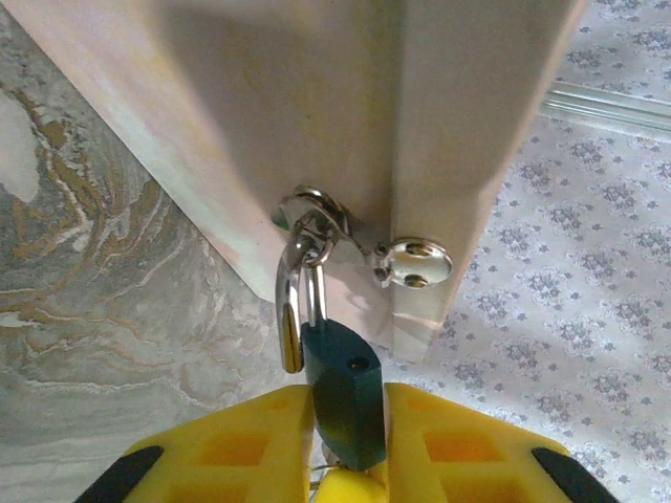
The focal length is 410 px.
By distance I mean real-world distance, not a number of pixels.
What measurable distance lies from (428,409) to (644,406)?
0.70 metres

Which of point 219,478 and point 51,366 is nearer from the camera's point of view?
point 219,478

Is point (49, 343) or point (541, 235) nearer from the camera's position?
point (49, 343)

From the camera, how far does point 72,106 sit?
8.5cm

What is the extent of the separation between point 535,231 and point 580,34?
288mm

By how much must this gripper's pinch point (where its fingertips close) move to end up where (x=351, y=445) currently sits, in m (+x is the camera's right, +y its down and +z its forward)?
(0.001, 0.005, -0.008)

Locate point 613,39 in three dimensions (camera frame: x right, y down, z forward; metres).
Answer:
(0.366, -0.286, 0.545)

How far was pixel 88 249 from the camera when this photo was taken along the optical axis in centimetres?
10.1

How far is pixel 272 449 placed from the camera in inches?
2.50

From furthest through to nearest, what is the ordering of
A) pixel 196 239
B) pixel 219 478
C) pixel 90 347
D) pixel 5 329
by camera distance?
pixel 196 239 > pixel 90 347 > pixel 5 329 > pixel 219 478

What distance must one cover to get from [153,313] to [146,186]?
0.143 feet

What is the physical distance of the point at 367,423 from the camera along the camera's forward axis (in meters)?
0.08

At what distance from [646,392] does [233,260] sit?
0.69 metres

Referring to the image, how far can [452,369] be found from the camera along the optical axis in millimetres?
661

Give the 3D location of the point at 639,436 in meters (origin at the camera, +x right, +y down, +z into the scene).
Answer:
(0.434, 0.268, 0.591)

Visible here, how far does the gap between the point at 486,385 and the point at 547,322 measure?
5.42 inches

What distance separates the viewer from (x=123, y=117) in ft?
0.29

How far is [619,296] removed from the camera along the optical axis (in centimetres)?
62.7

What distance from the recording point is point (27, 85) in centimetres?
7.6

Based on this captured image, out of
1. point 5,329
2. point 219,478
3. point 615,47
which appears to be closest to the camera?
point 219,478

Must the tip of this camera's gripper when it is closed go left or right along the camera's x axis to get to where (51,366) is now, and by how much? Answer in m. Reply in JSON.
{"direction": "left", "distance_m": 0.073}

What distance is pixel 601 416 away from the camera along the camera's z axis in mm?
605

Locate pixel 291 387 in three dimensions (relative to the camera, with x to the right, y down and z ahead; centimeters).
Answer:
(-1.0, 2.8, 8.6)

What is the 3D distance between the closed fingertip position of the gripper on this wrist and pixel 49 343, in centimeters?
7.3

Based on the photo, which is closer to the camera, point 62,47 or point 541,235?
point 62,47

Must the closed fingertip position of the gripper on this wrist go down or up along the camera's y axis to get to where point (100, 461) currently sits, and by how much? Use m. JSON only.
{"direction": "down", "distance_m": 0.032}

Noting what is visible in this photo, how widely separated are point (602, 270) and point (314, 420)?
2.254 ft
